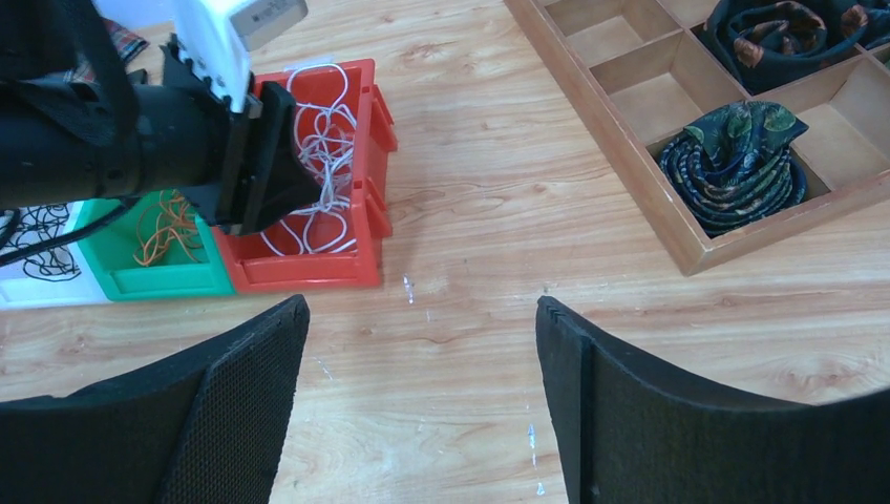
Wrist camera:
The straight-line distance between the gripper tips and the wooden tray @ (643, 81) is 35 centimetres.
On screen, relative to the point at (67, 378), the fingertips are higher.
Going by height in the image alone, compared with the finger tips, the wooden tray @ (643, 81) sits higher.
